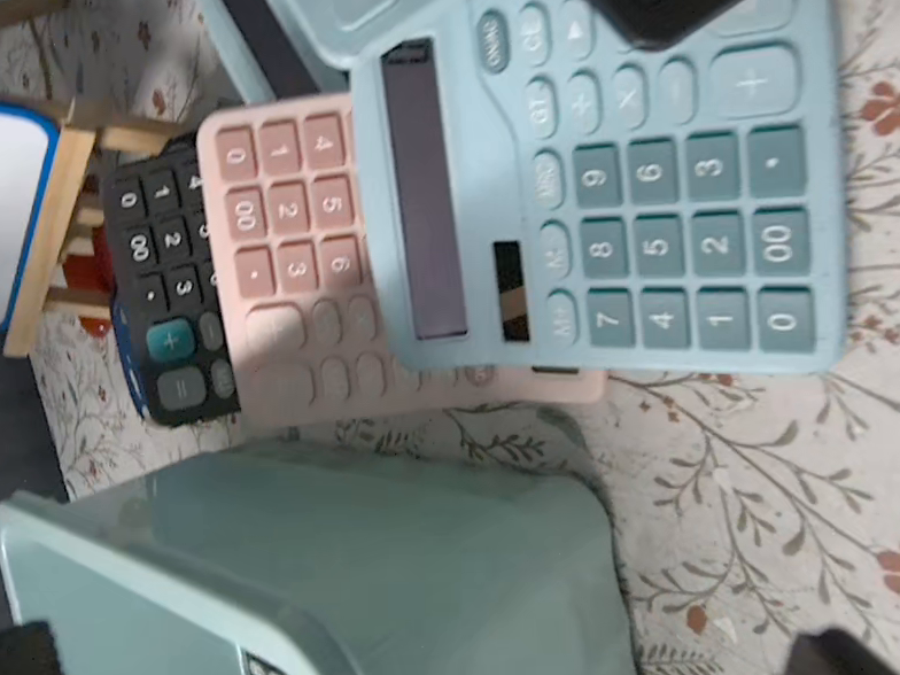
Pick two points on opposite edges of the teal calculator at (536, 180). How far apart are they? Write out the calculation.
Physical size ~ 14.9 cm
Edges: (360, 194), (842, 157)
Size in pixels = sqrt((842 - 360)**2 + (194 - 157)**2) = 483 px
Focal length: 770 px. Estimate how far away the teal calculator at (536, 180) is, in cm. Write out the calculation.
Depth = focal length * physical size / size in pixels = 770 * 14.9 / 483 = 23.8 cm
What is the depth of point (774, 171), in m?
0.220
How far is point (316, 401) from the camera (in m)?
0.305
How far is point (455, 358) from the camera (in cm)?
27.4
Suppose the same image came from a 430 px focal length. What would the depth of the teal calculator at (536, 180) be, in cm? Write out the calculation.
Depth = focal length * physical size / size in pixels = 430 * 14.9 / 483 = 13.3 cm
